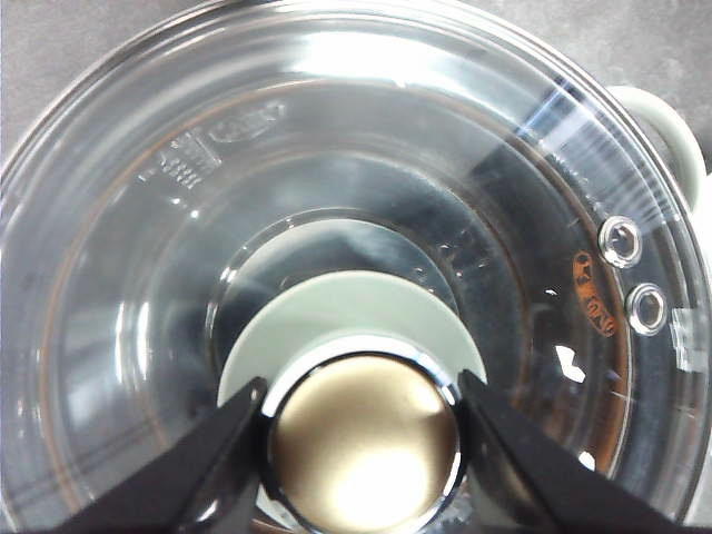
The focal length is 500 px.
1. How far away does point (16,60) sit from the point where this was shot? Report lengths in centimetres.
28.8
2. How far away does point (451,82) sit from the point where this was shot? Report lengths in centimetres.
16.9
3. How far away does point (224,18) sit from the point where this was shot? Report lengths in centimetres.
15.2
4. How far away does point (236,61) sit from the point where this was shot? Report lengths in centimetres.
15.9
5. How far away does point (219,264) sit from the point where this was shot? Report lengths in centimetres.
24.7
6. How far away does point (225,431) sit from the point where this was shot? Report lengths in centimetres.
9.6
7. Range to point (343,67)? Report lengths in centimetres.
16.6
